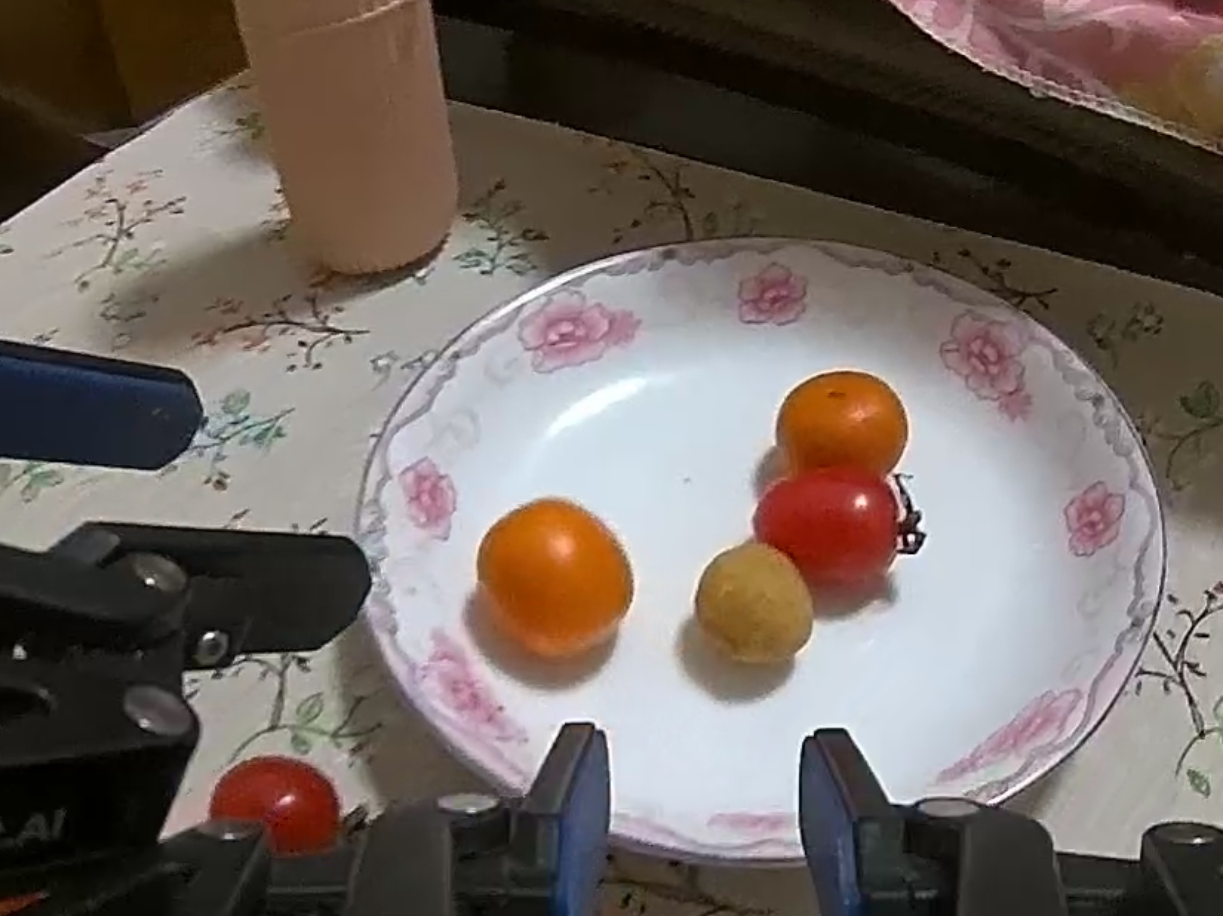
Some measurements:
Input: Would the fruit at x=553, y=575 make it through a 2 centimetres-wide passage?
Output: No
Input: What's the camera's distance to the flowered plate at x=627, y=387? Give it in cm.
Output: Maybe 30.2 centimetres.
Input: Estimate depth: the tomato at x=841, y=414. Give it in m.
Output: Around 0.264 metres.
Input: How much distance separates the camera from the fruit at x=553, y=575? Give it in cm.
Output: About 22.9 centimetres.
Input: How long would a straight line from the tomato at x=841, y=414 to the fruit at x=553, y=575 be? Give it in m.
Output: It comes to 0.082 metres.
